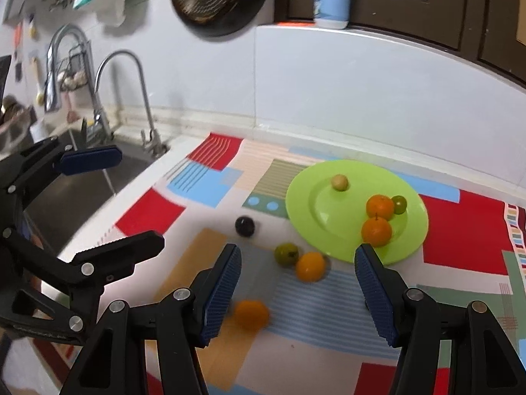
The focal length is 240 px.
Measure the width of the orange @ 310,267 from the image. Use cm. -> 3.4 centimetres
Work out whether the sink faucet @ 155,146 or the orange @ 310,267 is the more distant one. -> the sink faucet
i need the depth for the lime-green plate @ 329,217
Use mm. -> 335 millimetres
